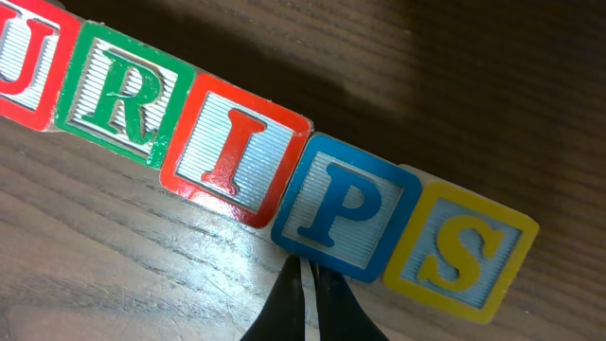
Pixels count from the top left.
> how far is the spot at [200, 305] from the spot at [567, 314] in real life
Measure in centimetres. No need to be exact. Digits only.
13
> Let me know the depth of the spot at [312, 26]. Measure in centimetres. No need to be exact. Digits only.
10
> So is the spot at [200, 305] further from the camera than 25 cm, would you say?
No.
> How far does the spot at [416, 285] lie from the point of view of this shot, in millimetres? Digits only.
76
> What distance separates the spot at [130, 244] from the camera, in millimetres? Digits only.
112
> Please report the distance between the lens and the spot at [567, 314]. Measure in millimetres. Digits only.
106
